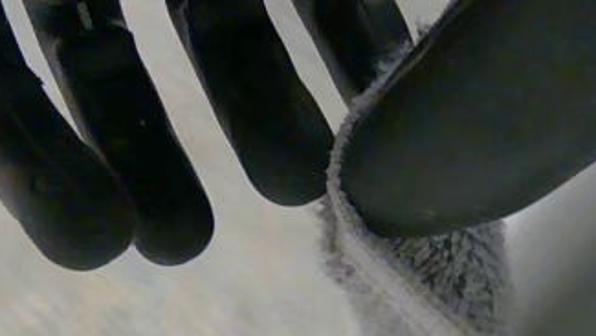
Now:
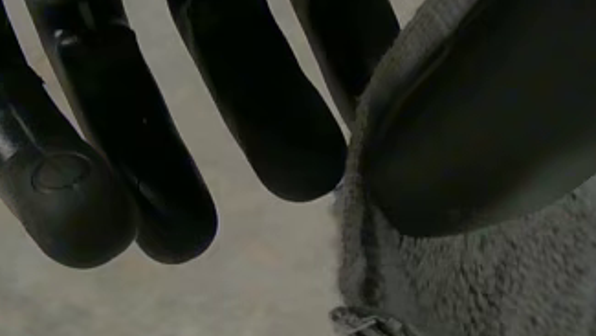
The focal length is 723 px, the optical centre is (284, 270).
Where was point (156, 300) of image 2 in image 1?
out of view
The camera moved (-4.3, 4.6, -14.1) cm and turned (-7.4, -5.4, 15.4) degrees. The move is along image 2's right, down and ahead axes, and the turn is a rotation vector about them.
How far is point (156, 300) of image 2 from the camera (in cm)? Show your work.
Match in image 1: out of view, so can't triangulate
Depth ≈ 72.0 cm
